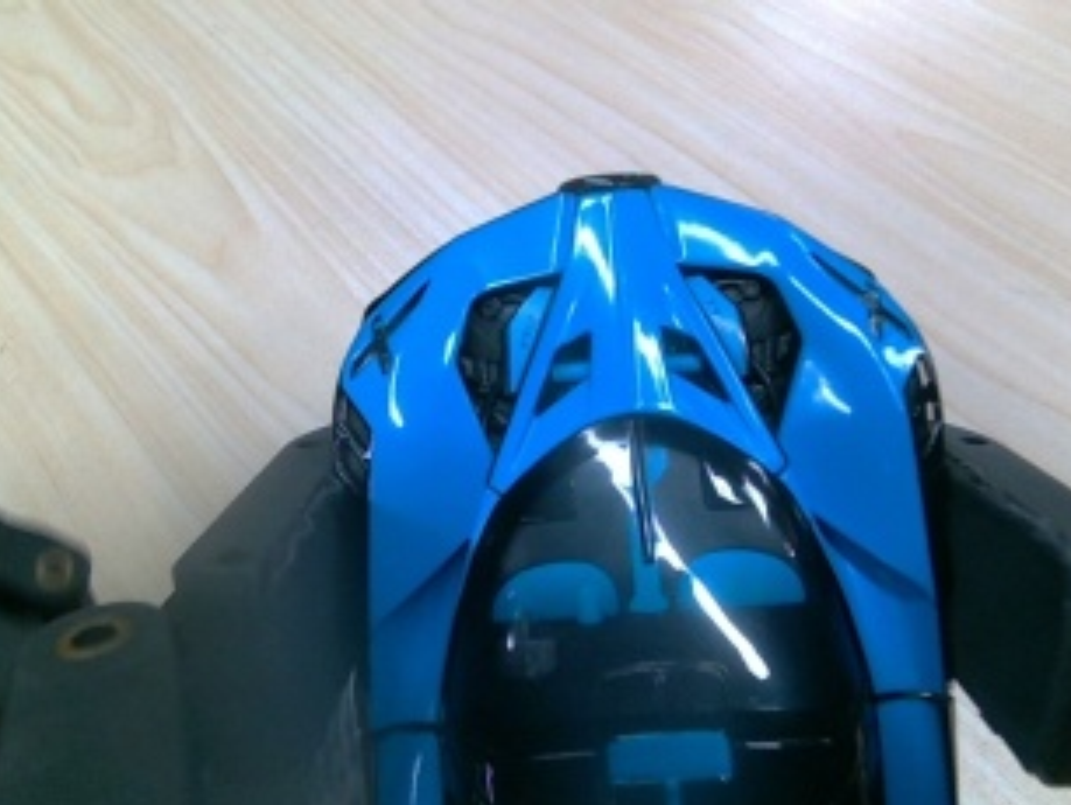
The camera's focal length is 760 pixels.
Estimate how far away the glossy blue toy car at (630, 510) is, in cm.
7.1
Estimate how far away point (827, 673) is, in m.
0.07
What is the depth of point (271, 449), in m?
0.21
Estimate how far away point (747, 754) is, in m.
0.06
